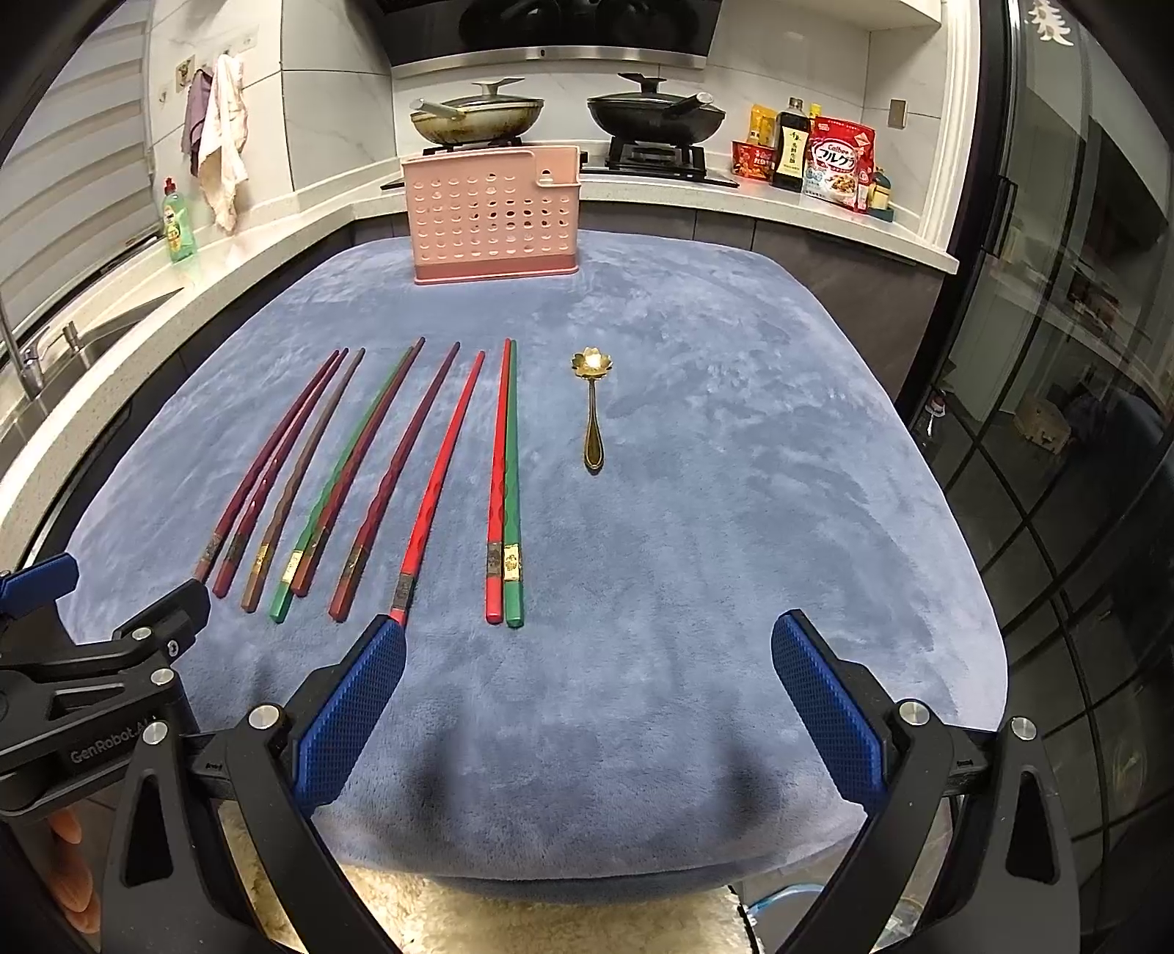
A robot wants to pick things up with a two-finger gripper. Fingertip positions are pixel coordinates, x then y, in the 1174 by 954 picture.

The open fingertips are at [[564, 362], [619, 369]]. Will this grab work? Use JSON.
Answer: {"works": true}

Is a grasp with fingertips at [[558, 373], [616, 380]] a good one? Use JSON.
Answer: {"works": false, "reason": "slips"}

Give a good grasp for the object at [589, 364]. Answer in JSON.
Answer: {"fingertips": [[557, 367], [624, 370]]}

